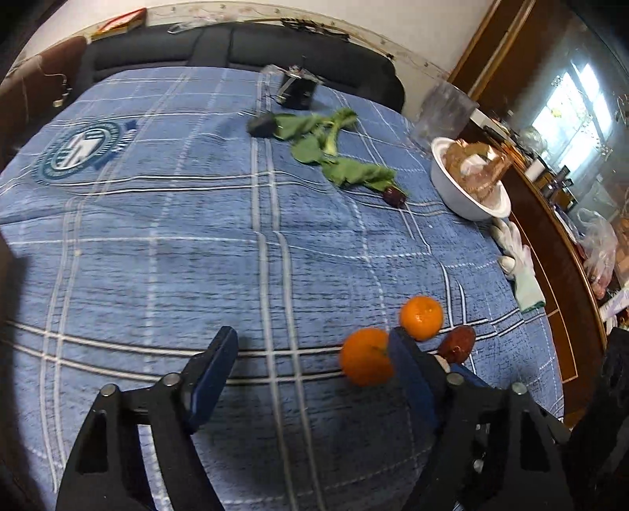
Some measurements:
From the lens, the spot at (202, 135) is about 215 mm away.
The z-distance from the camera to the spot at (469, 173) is 262 mm.
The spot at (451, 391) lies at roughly 65 mm from the camera.
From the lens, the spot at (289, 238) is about 171 mm away.
